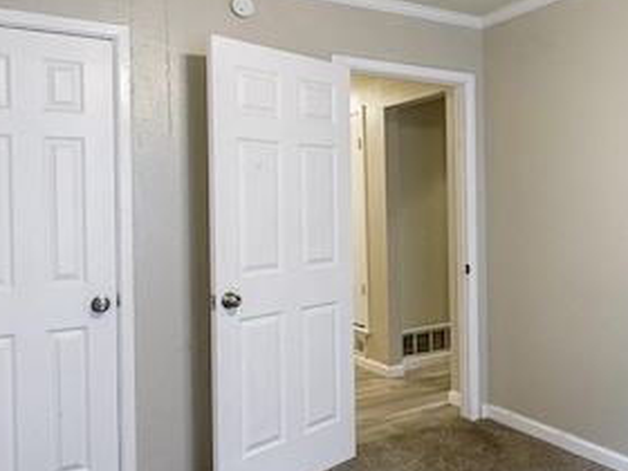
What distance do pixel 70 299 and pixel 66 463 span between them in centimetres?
65

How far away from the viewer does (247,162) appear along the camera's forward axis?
3073 mm

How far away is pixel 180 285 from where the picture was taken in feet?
10.5

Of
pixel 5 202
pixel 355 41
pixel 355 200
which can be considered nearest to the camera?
pixel 5 202

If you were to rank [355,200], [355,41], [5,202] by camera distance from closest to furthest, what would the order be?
[5,202], [355,41], [355,200]

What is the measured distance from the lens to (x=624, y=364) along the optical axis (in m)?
2.92

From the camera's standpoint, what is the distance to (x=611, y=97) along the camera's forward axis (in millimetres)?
2928

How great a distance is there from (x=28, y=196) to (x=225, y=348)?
0.96 m

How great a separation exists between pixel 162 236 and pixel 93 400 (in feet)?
2.34

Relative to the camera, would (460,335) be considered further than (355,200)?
No

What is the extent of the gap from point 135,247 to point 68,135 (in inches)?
20.5

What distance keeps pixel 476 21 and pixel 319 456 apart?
2.50 metres

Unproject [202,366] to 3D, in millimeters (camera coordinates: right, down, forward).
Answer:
(-462, 583, 3271)

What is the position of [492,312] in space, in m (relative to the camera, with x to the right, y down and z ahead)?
(1.04, 0.45, 3.84)

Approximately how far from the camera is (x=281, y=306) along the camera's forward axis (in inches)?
126

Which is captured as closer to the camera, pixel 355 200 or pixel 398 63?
pixel 398 63

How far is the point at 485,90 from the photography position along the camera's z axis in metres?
3.80

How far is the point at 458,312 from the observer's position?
3.97m

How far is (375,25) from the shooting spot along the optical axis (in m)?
3.57

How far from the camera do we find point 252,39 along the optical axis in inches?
130

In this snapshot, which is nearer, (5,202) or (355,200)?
(5,202)

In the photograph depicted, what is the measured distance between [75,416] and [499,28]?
2798 millimetres

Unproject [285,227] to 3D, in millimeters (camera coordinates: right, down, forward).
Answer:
(-105, -40, 3215)
